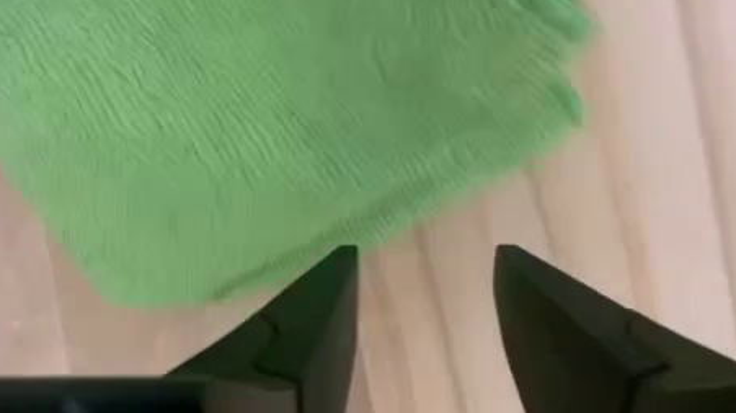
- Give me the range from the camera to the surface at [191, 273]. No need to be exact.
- It's about 16 cm away.
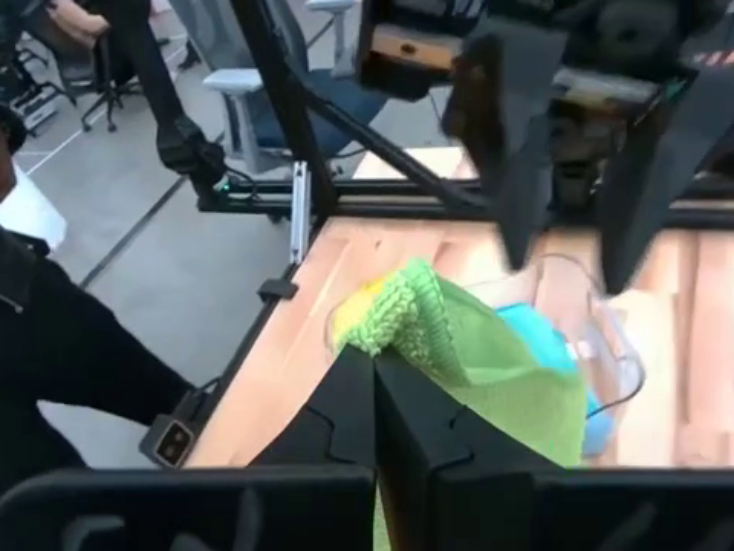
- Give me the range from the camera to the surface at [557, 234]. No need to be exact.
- It's about 66 cm away.
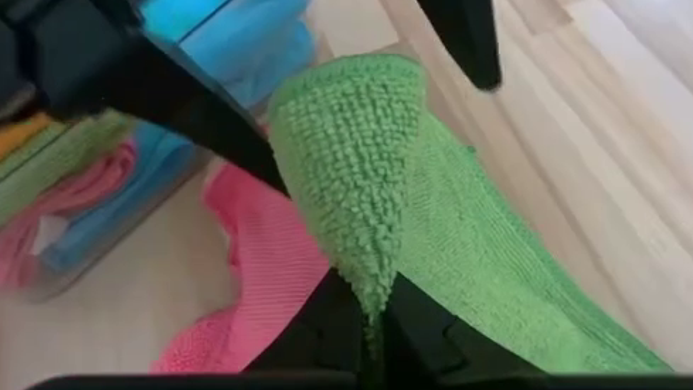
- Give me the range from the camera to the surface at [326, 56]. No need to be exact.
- It's about 28 cm away.
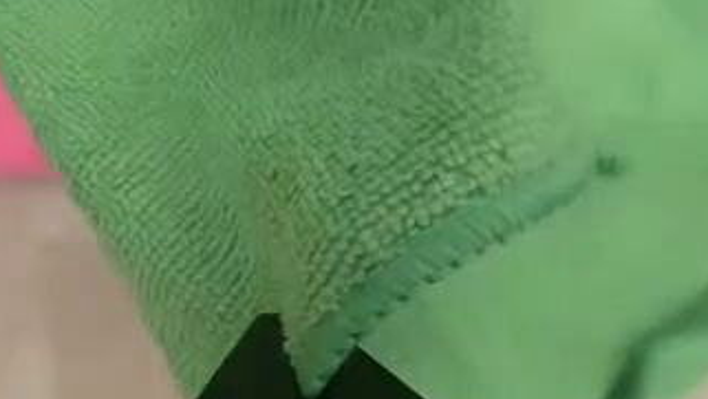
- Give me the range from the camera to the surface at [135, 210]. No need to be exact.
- It's about 13 cm away.
